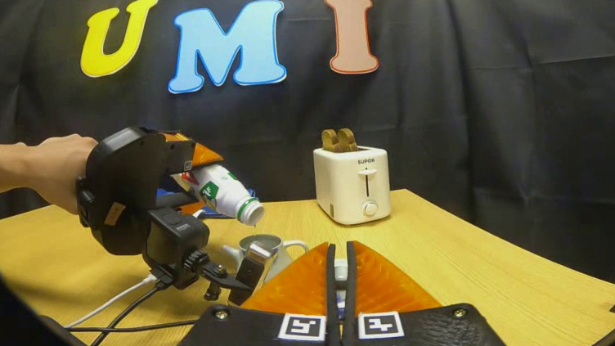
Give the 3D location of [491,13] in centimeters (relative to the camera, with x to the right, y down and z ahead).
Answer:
(47.8, -45.2, 42.9)

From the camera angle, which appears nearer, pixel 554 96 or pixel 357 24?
pixel 554 96

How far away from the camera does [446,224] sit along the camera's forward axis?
426mm

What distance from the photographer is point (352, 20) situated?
0.681 metres

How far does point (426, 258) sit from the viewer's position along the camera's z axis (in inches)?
12.84

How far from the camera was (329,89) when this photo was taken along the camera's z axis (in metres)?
0.720

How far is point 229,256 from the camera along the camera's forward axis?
42.3cm

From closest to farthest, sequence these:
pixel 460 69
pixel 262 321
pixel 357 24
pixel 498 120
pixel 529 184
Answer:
pixel 262 321, pixel 529 184, pixel 498 120, pixel 460 69, pixel 357 24

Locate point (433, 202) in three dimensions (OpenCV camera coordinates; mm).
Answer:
(374, 113, 719)

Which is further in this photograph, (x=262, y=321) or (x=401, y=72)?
(x=401, y=72)

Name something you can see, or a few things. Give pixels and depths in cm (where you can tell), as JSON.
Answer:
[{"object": "bottle", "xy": [229, 195]}, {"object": "wooden table", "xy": [462, 272], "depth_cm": 26.4}, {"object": "white toaster", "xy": [352, 184], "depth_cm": 49.3}, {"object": "teapot", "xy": [270, 248]}]

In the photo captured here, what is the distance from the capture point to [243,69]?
67.7 cm

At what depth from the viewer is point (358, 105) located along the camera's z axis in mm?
738

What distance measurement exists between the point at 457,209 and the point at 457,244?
35.8cm

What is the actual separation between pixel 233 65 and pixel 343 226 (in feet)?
1.869

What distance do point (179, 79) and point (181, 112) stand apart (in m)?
0.111

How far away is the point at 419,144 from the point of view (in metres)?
0.727

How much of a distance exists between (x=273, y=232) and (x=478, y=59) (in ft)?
2.299
